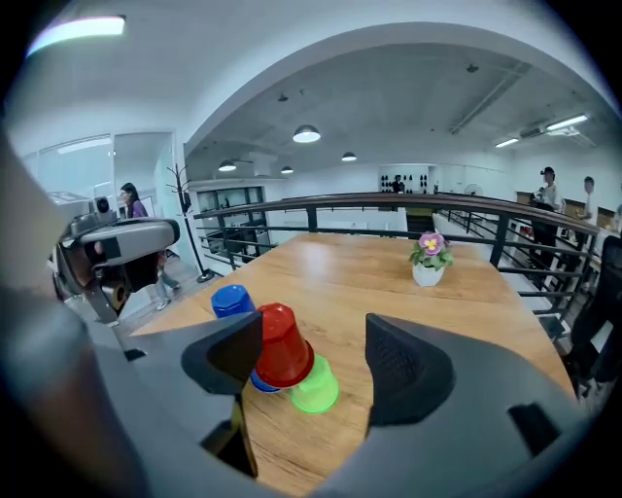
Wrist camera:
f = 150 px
> Okay, the small potted flower at (429,262) versus the spot at pixel (190,273): which one's closer to the camera? Answer in a sentence.
The small potted flower at (429,262) is closer.
> The spot at pixel (212,124) is it farther from camera than the spot at pixel (239,155)? Reply YES or NO.
NO
> Please tell me the depth of the spot at pixel (371,196) as seen from the camera. Tell me briefly.
Roughly 0.83 metres from the viewpoint.
> the depth at the spot at pixel (211,186)? Tell me briefly.
Close to 4.52 metres.
> Depth check: which is nearer the camera, the spot at pixel (351,157) or the spot at pixel (357,266)? Answer in a sentence.
The spot at pixel (357,266) is the nearer one.
> How far apart, point to point, are the spot at pixel (211,186) and the small potted flower at (429,262)? Tell me briefly.
Approximately 6.11 metres.
